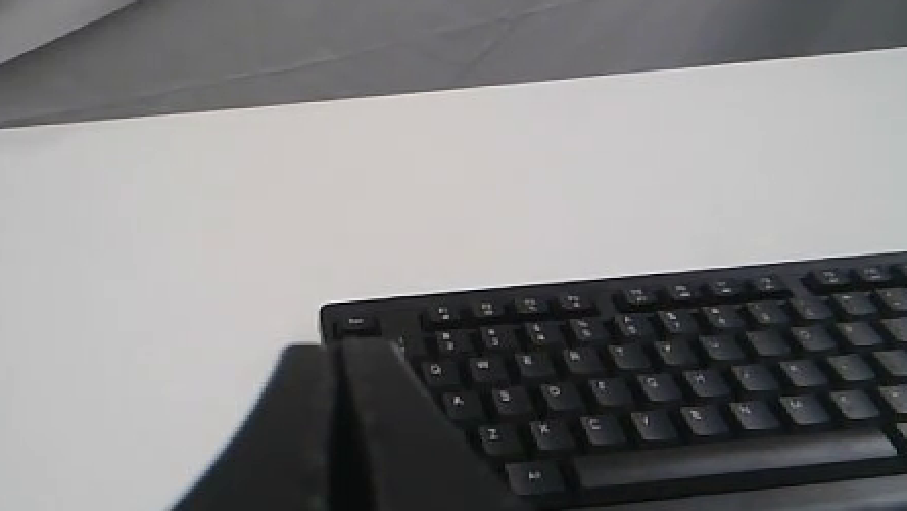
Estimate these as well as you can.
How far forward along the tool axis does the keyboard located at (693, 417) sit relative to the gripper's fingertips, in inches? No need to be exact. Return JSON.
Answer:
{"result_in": 8}
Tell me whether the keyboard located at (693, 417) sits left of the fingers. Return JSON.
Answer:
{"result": false}
